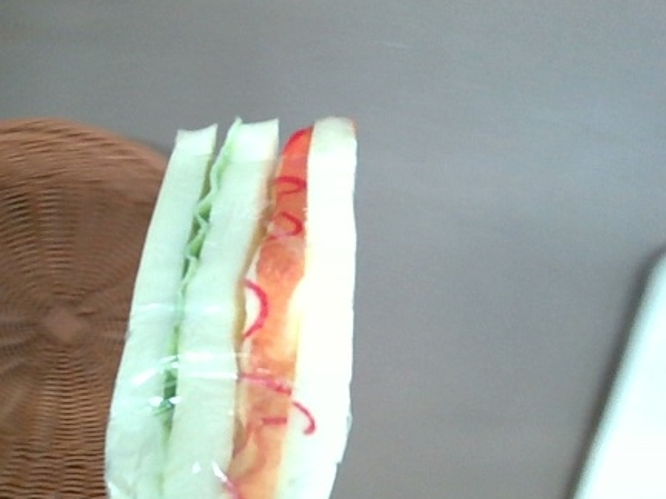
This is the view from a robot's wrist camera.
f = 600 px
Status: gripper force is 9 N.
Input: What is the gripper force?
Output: The gripper force is 9 N.
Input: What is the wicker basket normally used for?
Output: Holding or serving items
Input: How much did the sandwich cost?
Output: I can't tell the sandwich's price from the photo.
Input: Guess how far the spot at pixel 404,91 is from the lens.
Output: That's 43.8cm.
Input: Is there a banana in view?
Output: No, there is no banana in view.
